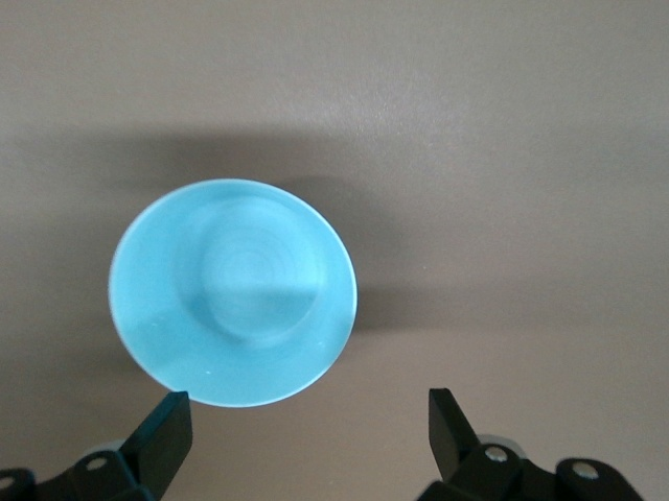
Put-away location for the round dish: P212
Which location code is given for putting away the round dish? P212
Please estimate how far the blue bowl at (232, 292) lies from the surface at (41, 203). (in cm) Just about 11.5 centimetres.
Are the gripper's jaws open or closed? Open
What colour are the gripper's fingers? Black
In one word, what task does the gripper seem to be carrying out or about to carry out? Grasping
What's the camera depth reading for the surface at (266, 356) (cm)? That's 23.7 centimetres.
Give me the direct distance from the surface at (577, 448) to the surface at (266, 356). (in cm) About 23.1 centimetres.
